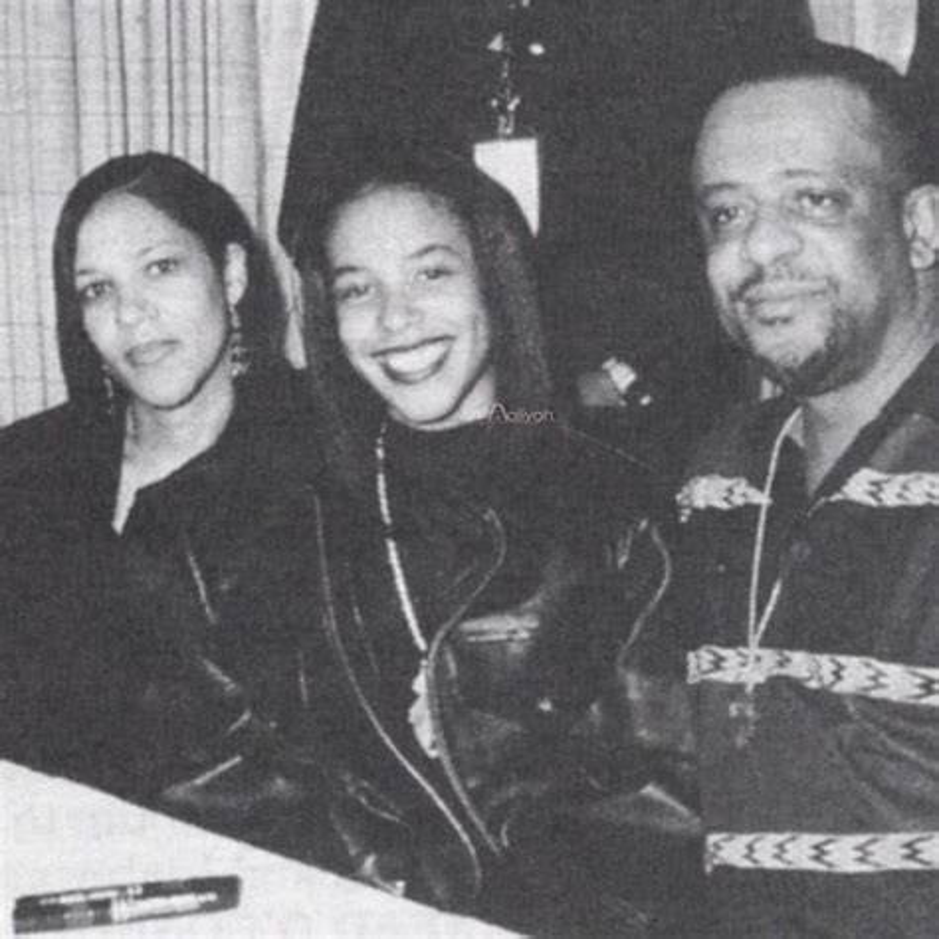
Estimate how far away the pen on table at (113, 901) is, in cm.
105.3
